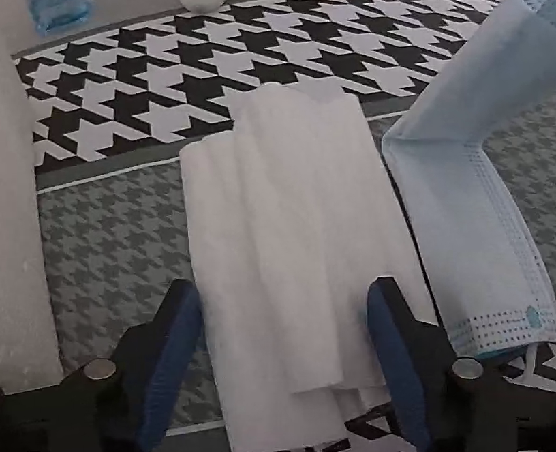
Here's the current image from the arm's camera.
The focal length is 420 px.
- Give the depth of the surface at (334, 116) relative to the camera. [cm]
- 15.7 cm
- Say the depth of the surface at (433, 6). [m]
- 0.234 m
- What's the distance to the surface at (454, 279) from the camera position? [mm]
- 120 mm
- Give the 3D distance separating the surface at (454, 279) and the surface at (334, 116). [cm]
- 7.7 cm
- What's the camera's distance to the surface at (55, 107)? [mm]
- 190 mm
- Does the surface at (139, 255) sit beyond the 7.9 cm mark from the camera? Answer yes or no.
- yes
